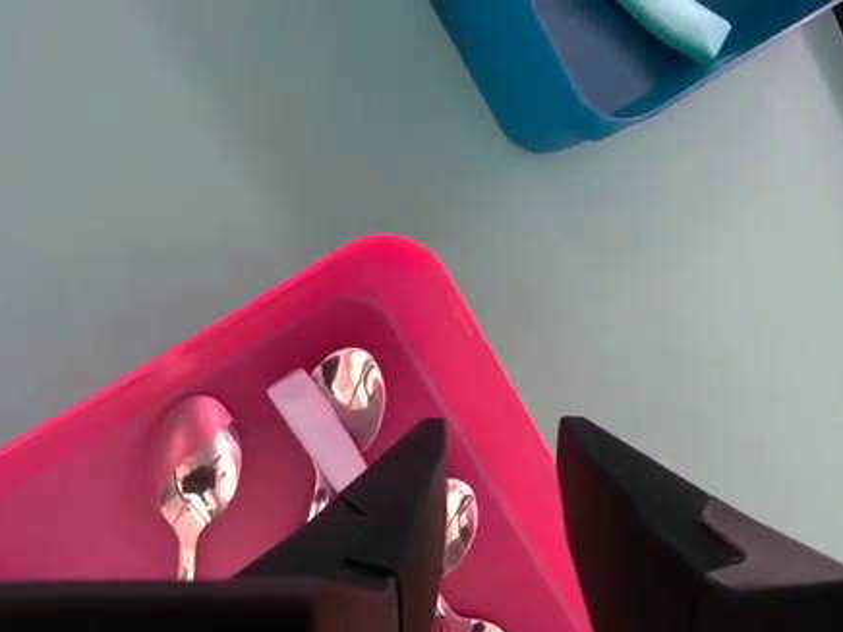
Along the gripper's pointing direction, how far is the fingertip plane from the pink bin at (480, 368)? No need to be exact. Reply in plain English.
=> Depth-wise, along the approach, the pink bin at (480, 368) lies in front of the fingers by 0.08 meters.
